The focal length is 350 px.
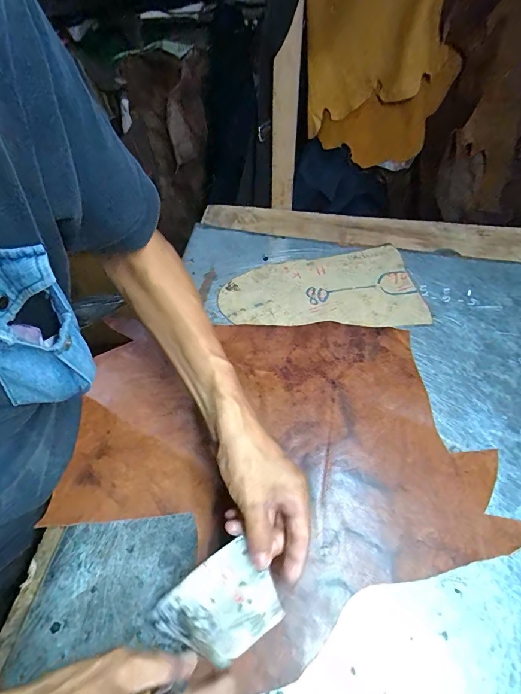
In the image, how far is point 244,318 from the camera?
501mm

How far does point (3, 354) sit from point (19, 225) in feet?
0.26

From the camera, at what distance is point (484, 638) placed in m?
0.30

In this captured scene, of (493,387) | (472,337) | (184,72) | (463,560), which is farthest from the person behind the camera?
(184,72)

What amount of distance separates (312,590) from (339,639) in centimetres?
4.1

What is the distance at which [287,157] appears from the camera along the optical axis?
1.896 ft

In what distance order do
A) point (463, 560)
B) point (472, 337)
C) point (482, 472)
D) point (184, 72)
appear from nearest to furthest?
point (463, 560) < point (482, 472) < point (472, 337) < point (184, 72)

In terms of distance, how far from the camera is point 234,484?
0.924ft

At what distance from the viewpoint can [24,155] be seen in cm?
19.1

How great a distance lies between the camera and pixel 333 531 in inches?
13.60

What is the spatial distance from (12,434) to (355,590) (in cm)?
32.9

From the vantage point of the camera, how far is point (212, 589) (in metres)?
0.29

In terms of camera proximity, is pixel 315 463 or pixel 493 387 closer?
pixel 315 463

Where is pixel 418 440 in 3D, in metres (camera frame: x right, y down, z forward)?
(0.180, 0.107, 0.394)

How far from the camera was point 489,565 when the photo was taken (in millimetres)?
328

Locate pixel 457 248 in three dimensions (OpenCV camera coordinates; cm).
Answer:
(33.7, -16.8, 59.0)

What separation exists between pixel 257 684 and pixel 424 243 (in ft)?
2.00

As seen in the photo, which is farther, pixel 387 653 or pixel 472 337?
pixel 472 337

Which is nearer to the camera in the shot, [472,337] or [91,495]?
[91,495]

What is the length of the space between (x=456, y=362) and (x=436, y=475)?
6.42 inches

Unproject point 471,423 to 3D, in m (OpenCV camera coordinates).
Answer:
(0.249, 0.091, 0.408)

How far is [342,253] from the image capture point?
57.3cm

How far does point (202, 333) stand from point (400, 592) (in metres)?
0.30
